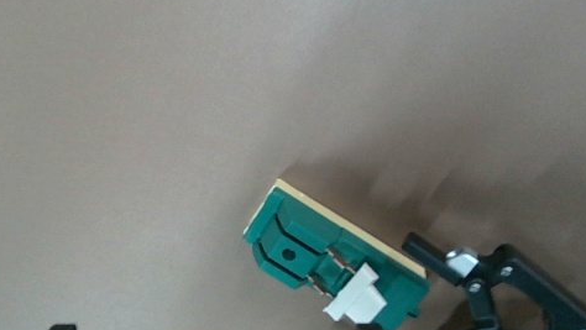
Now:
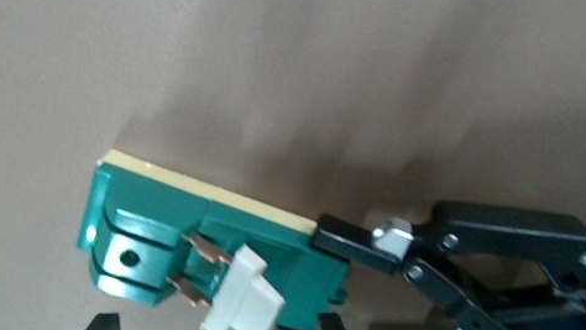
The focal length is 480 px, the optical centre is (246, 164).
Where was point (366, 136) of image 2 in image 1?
[456, 207]
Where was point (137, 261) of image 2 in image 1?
[293, 257]
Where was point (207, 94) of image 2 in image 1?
[353, 157]
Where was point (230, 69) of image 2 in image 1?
[374, 144]
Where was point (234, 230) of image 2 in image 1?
[357, 251]
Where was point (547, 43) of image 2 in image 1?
out of view
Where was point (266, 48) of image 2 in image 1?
[402, 136]
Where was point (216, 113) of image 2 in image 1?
[357, 170]
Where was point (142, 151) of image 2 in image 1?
[299, 184]
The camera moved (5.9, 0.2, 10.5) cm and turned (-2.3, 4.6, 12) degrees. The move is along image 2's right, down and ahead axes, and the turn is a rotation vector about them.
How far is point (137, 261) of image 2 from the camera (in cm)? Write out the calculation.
Same point in image 1: (293, 257)
Lens distortion: small
Corrected for the turn = (293, 257) rotated by (2.3, -4.6, -12) degrees = (270, 229)
Shift in x = 270 - 137 = 133 px
Pixels from centre = 270 - 246 = 24 px
Depth = (focal length * move right - pixels from centre * move ahead) / shift = (480 * 5.9 - 24 * 10.5) / 133 = (2832 - 252) / 133 = 2580 / 133 = 19.4 cm
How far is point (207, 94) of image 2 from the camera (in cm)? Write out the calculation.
Same point in image 1: (353, 157)
Lens distortion: small
Corrected for the turn = (353, 157) rotated by (2.3, -4.6, -12) degrees = (308, 120)
Shift in x = 308 - 207 = 101 px
Pixels from centre = 308 - 246 = 62 px
Depth = (focal length * move right - pixels from centre * move ahead) / shift = (480 * 5.9 - 62 * 10.5) / 101 = (2832 - 651) / 101 = 2181 / 101 = 21.6 cm
